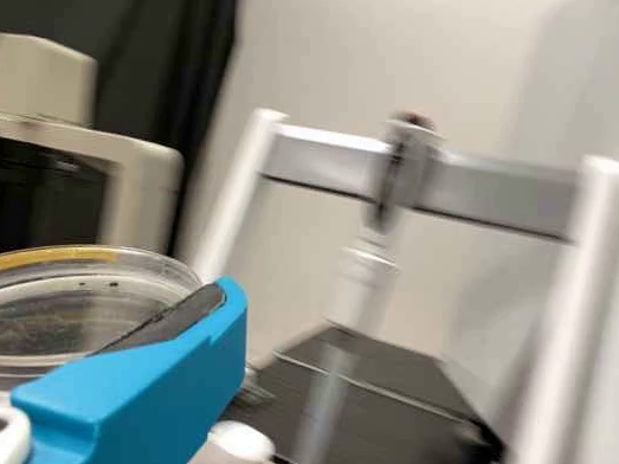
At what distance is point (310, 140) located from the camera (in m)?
0.411

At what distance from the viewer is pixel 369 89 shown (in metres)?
1.091

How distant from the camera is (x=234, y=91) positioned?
1.195 m

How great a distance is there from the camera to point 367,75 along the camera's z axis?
1094 millimetres

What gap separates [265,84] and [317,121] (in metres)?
0.151

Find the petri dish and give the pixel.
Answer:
(43, 322)

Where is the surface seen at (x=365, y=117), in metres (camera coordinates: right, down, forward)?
(0.113, -0.233, 1.093)

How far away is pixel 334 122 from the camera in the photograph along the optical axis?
1.115m

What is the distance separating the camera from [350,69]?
1.105 metres

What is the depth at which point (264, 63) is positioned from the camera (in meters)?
1.172

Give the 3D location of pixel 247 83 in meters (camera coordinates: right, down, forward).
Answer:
(-0.137, -0.330, 1.184)

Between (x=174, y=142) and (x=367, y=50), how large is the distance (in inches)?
17.96

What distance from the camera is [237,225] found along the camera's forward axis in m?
0.413
